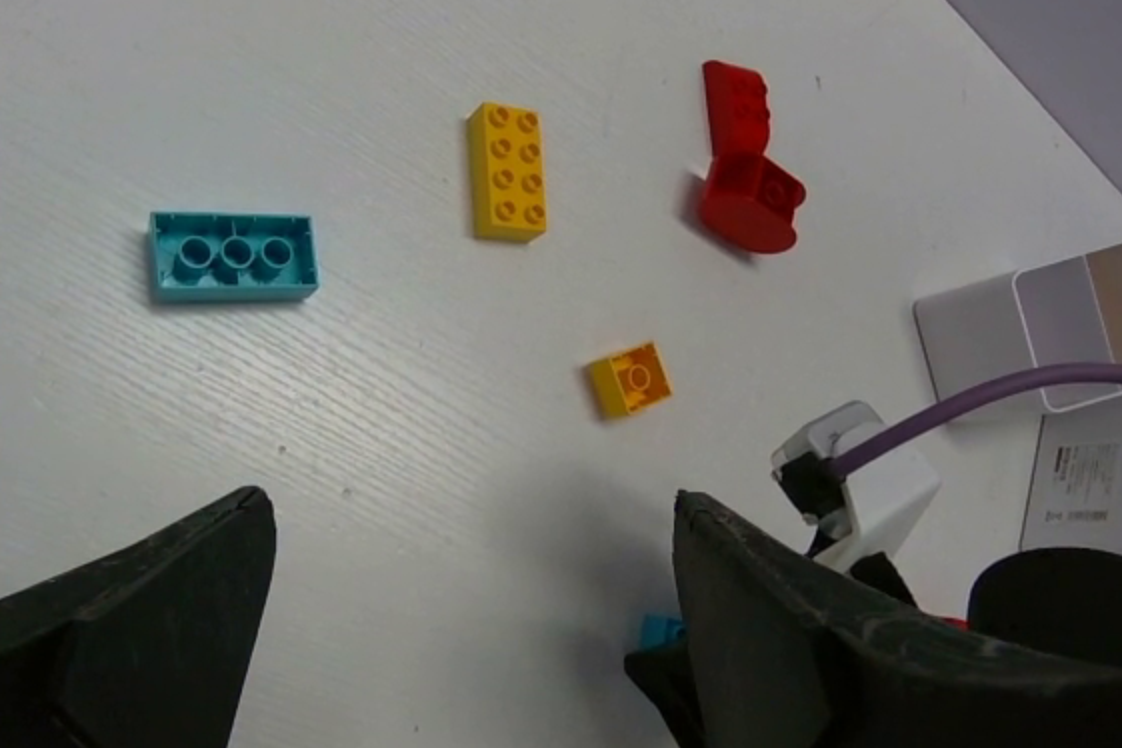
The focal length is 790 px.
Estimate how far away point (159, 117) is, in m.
0.331
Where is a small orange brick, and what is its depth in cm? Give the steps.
Pixel: (629, 383)
Edges: (594, 394), (662, 370)
Apparent size = √((662 − 594)² + (394 − 370)²) = 72 px
True size ≈ 3.9 cm
Distance from the camera = focal length × true size / apparent size = 790 × 3.9 / 72 = 42.8 cm
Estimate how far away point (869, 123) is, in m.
0.557
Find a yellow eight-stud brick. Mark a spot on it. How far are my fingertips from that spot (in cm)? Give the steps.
Where the fingertips would meet: at (470, 508), depth ≈ 14.9 cm
Yellow eight-stud brick: at (509, 173), depth ≈ 38.3 cm
Forward = object depth − fingertip depth = 38.3 − 14.9 = 23.4 cm
Right of the fingertips ≈ 1.0 cm
Down from the fingertips ≈ -13.7 cm
Distance = √(forward² + right² + down²) = √(23.4² + 1.0² + (-13.7)²) = 27.1 cm
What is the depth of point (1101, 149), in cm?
69.5
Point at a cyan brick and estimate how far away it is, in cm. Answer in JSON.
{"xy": [231, 259], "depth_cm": 33.2}
